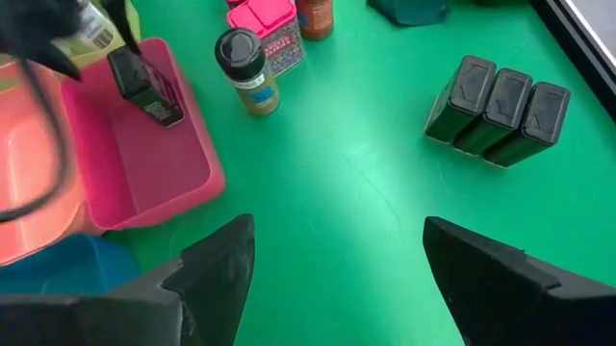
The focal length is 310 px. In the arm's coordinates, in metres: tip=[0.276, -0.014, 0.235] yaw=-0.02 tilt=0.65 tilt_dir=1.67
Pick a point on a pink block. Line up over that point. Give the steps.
Pink block: at (268, 28)
Where the gripper would land: (342, 255)
Offset right in the image ≈ -0.070 m
Offset up in the image ≈ 0.222 m
Image right, in the arm's axes = (cos(yaw), sin(yaw)) = (cos(-0.02), sin(-0.02)) = (1.000, -0.020)
Image up, in the arm's axes = (-sin(yaw), cos(yaw)) = (0.020, 1.000)
Move = offset right × image right + offset up × image up = -0.070 × (1.000, -0.020) + 0.222 × (0.020, 1.000) = (-0.066, 0.223) m
New position = tip + move = (0.276, -0.014) + (-0.066, 0.223) = (0.210, 0.209) m
Distance to move = √((-0.066)² + 0.223²) = 0.233 m
Lined up before the move (within 0.02 m)? 0.233 ≥ 0.02, so no
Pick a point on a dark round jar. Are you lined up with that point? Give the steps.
Dark round jar: at (244, 70)
Where the gripper would land: (342, 255)
Offset right in the image ≈ -0.085 m
Offset up in the image ≈ 0.160 m
Image right, in the arm's axes = (cos(yaw), sin(yaw)) = (cos(-0.02), sin(-0.02)) = (1.000, -0.020)
Image up, in the arm's axes = (-sin(yaw), cos(yaw)) = (0.020, 1.000)
Move = offset right × image right + offset up × image up = -0.085 × (1.000, -0.020) + 0.160 × (0.020, 1.000) = (-0.082, 0.162) m
New position = tip + move = (0.276, -0.014) + (-0.082, 0.162) = (0.194, 0.148) m
Distance to move = √((-0.082)² + 0.162²) = 0.182 m
Lined up (within 0.02 m)? 0.182 ≥ 0.02, so no
